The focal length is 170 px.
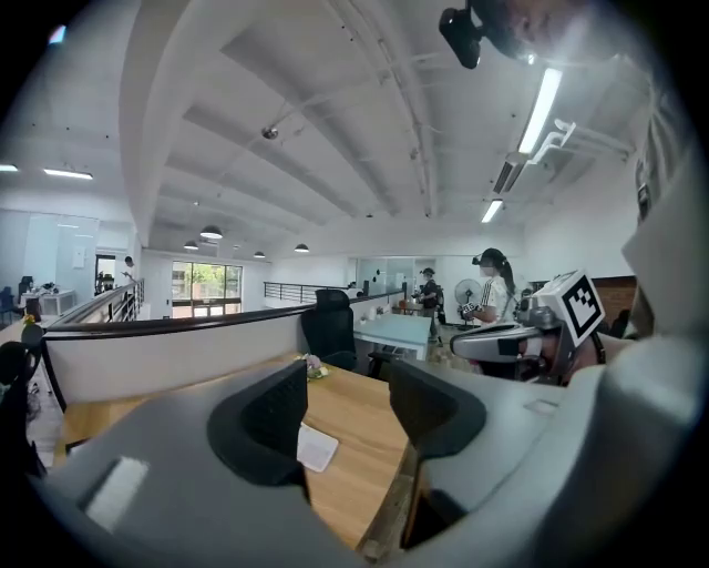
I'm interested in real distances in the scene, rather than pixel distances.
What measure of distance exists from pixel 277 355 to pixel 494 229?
630.2 cm

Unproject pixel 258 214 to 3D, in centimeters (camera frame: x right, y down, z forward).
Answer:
(-339.0, -247.8, 546.8)

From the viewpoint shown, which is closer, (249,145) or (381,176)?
(249,145)

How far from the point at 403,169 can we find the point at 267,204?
13.756ft

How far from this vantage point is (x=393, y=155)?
9.205 feet

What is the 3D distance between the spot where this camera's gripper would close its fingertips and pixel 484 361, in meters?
0.150

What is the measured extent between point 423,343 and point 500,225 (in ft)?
17.929

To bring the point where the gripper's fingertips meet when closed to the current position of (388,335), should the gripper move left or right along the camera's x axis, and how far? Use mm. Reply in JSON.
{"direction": "right", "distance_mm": 336}

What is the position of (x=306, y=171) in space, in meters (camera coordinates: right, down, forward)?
(-1.088, -2.709, 3.593)

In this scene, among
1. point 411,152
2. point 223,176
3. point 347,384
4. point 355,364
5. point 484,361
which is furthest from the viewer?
point 223,176

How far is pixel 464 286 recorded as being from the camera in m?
4.238

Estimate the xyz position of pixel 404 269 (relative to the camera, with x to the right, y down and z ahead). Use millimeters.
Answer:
(1821, -434, 5463)

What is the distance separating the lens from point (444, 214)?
191.14 inches

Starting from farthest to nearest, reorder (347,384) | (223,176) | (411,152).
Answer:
1. (223,176)
2. (411,152)
3. (347,384)

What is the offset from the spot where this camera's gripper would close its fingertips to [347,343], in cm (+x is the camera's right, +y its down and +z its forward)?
(-3.7, 45.3, 121.8)

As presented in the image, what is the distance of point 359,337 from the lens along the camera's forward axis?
155.5cm

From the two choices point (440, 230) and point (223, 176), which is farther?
point (440, 230)

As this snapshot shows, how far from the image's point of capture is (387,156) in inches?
112.73

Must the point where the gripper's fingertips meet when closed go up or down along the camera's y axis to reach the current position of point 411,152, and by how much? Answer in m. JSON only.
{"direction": "up", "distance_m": 2.244}

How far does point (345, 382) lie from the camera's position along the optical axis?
0.719 m

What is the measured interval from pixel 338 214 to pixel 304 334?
5.797m

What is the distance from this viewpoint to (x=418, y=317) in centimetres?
230.3

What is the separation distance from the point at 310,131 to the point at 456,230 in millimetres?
4856

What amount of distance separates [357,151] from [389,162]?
72.7 cm

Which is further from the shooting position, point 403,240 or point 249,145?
point 403,240

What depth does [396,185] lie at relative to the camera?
3.943 m

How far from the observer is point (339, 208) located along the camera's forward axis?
17.329 feet
